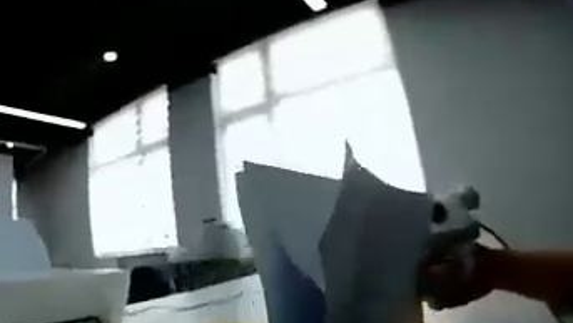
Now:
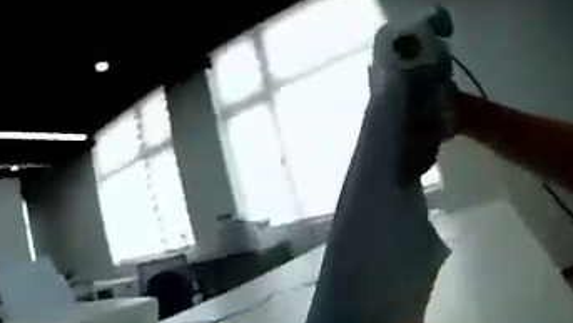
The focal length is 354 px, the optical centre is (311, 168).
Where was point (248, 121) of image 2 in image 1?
[245, 131]
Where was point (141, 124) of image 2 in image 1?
[140, 121]
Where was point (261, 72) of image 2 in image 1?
[264, 84]
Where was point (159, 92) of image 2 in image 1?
[162, 91]
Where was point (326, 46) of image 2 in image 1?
[330, 65]
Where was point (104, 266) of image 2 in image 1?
[86, 256]
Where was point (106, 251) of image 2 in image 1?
[89, 241]
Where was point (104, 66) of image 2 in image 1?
[112, 56]
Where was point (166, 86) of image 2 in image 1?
[169, 86]
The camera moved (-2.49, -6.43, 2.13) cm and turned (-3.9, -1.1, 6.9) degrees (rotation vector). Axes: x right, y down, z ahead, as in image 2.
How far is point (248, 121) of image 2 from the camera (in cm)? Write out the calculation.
Same point in image 1: (245, 131)
Lens distortion: small
With the camera's turn undone = (245, 131) rotated by (3.9, 1.1, -6.9) degrees = (246, 115)
Parallax in y = 115 - 121 = -6 px, too small to triangulate
Estimated depth ≈ 310.0 cm
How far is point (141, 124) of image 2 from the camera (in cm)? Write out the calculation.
Same point in image 1: (140, 121)
Lens distortion: too large to triangulate
Estimated depth ≈ 377.9 cm
